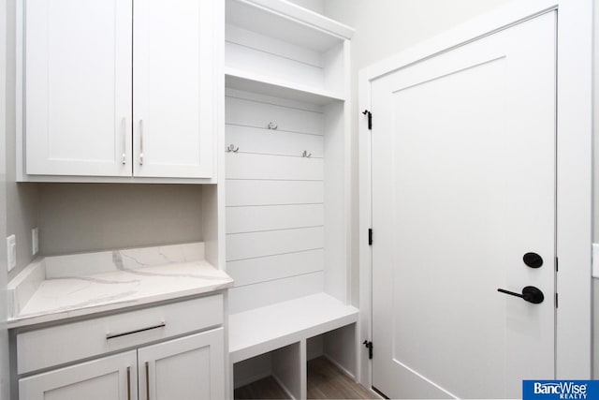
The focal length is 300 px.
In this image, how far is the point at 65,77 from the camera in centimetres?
119

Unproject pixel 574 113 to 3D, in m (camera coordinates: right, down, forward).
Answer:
(0.99, -0.31, 1.08)

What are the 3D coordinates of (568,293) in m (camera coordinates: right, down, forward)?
(1.00, 0.35, 1.12)

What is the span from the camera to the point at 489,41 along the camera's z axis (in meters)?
1.32

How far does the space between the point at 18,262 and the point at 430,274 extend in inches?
71.8

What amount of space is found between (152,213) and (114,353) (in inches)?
29.2

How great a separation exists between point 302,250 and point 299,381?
32.2 inches

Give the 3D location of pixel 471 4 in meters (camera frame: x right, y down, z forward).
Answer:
(0.79, -0.89, 1.38)

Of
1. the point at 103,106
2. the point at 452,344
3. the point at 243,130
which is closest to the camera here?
the point at 103,106

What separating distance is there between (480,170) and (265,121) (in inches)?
50.9

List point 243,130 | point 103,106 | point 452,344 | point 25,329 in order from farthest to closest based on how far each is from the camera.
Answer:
point 243,130 > point 452,344 > point 103,106 > point 25,329

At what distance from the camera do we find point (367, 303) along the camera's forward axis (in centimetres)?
193

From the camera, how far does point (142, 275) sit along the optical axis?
4.83 ft

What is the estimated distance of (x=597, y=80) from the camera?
40.9 inches

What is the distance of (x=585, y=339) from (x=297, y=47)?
2.15 m

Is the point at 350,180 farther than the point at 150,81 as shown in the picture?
Yes

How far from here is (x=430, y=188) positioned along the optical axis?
5.16ft

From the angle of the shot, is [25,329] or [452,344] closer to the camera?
[25,329]

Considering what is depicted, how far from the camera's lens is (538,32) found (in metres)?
1.17

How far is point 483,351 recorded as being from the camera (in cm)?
139

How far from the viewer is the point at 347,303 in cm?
204

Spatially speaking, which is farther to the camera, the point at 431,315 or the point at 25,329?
the point at 431,315

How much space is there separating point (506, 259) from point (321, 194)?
4.10 feet
